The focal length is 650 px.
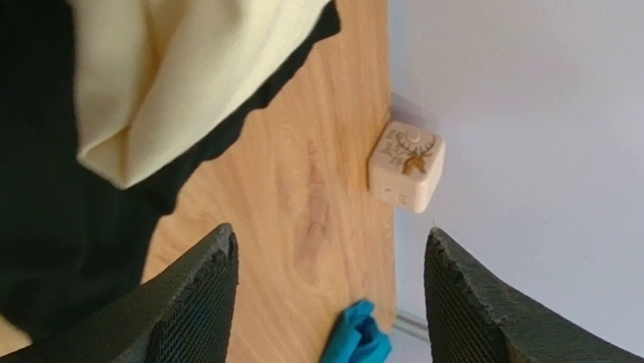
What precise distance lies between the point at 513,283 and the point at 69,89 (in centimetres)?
74.4

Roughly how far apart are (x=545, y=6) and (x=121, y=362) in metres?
0.410

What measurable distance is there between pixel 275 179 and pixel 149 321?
306 mm

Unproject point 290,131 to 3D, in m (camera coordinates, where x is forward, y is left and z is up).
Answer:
(0.392, 0.019, 0.030)

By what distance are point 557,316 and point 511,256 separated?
700 millimetres

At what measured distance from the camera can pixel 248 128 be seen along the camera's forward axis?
335mm

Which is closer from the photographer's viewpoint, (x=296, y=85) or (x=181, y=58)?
(x=181, y=58)

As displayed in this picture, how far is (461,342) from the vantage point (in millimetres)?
105

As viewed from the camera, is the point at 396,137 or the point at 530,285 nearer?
the point at 396,137

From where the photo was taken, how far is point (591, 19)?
1.370 ft

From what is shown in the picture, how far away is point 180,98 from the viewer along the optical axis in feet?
0.497

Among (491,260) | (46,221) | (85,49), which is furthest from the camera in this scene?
(491,260)

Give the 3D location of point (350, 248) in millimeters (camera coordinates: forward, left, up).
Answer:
(640, -28, -65)

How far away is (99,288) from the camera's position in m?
0.211

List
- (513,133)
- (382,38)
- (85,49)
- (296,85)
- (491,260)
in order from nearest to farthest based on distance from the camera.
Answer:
1. (85,49)
2. (296,85)
3. (382,38)
4. (513,133)
5. (491,260)

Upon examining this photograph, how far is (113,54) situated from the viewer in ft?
0.467

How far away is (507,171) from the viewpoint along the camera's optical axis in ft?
2.019

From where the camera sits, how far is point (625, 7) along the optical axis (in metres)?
0.397

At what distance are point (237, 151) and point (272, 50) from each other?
0.457 ft

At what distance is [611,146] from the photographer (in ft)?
1.701

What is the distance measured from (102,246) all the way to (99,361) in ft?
0.454

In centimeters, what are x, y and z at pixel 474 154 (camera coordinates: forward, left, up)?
(61.5, -14.5, 2.6)

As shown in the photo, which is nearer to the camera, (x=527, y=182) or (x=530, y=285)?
(x=527, y=182)
